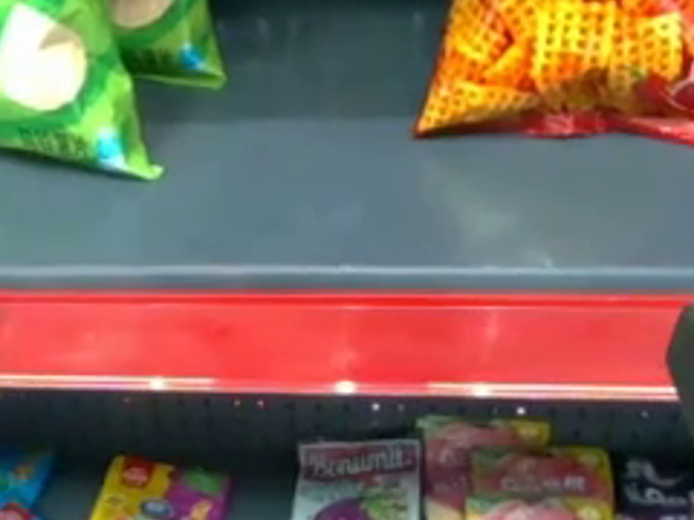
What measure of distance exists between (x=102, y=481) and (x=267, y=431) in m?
0.150

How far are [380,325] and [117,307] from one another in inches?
3.94

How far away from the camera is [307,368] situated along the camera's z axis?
0.358 metres

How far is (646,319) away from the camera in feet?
1.152

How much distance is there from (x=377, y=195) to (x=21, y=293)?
0.155 metres

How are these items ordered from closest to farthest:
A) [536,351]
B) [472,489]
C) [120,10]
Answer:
1. [536,351]
2. [120,10]
3. [472,489]

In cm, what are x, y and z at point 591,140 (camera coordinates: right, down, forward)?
(11.0, -5.3, 46.2)

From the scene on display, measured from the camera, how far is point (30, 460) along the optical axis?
79.3cm

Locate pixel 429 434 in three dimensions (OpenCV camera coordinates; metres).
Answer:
(0.070, 0.152, 0.829)

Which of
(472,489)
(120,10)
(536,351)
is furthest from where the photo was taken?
(472,489)

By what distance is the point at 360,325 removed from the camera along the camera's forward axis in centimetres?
35.6

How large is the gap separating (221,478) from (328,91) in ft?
1.336

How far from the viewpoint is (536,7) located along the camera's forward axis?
42.5 cm

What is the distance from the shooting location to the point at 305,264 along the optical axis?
367mm

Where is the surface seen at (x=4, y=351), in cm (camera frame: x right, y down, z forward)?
(-13.6, 3.6, 36.3)

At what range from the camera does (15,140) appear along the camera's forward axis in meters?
0.440

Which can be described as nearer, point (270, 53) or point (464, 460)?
point (270, 53)

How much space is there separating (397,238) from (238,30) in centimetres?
25.2

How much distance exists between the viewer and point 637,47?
42.4 cm

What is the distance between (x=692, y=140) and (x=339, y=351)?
0.663 ft

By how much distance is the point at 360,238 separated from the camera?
0.385 m

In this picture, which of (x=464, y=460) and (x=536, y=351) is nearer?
(x=536, y=351)
